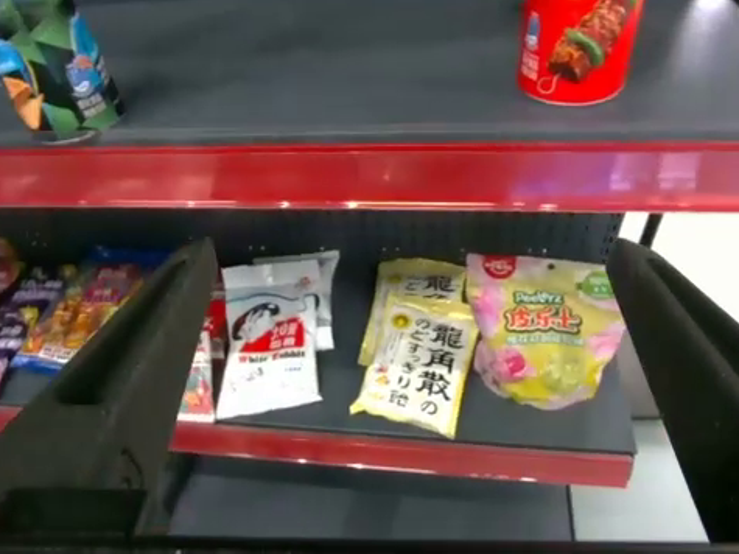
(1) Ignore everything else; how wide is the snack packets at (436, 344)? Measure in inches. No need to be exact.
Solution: Looks like 5 in.
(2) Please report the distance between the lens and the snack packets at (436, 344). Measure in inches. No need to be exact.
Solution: 27 in, roughly.
